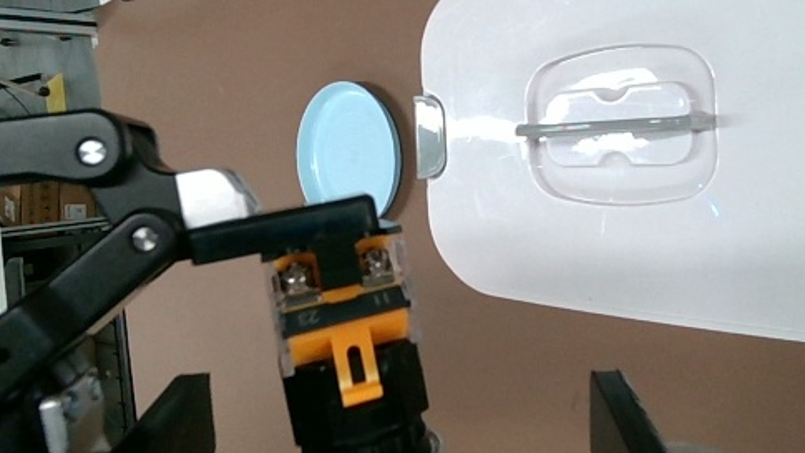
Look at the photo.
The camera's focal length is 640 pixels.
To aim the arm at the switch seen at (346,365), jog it 1.0 cm left and 1.7 cm up.
